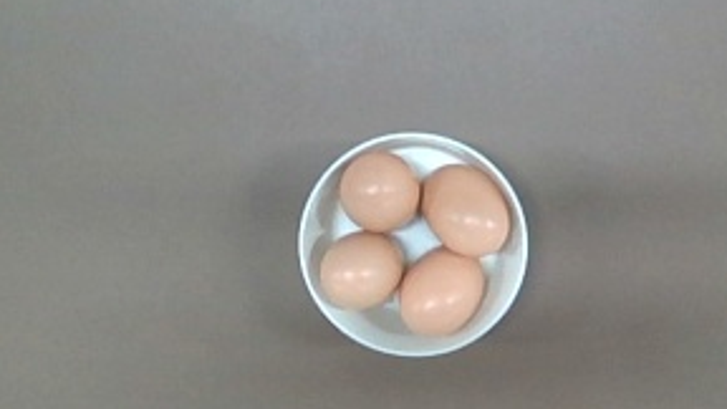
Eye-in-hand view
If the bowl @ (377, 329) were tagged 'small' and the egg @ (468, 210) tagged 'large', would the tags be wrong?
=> yes
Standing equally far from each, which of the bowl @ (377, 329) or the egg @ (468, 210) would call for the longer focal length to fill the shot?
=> the egg
